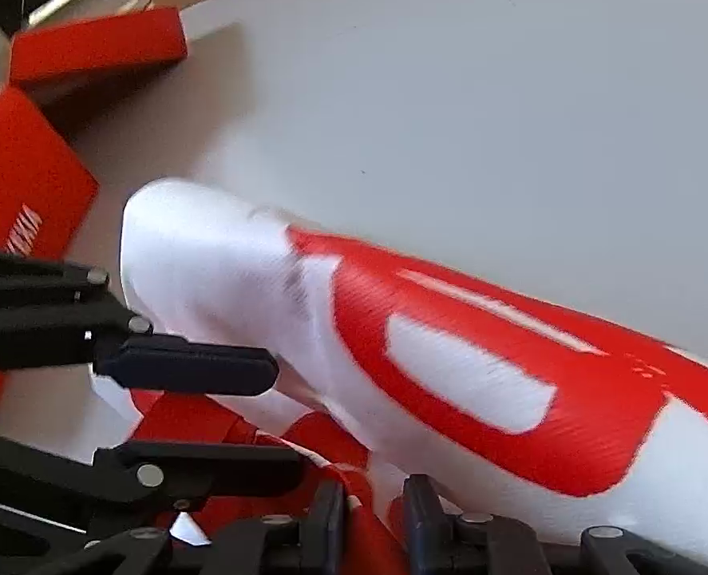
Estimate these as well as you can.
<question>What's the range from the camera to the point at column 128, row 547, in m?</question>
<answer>0.078</answer>
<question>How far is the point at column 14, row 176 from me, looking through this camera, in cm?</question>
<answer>33.3</answer>
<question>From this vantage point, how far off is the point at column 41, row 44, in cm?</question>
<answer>36.4</answer>
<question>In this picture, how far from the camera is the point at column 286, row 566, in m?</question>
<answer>0.085</answer>
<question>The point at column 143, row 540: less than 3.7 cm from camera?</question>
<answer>no</answer>
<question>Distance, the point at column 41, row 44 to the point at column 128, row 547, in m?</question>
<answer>0.407</answer>
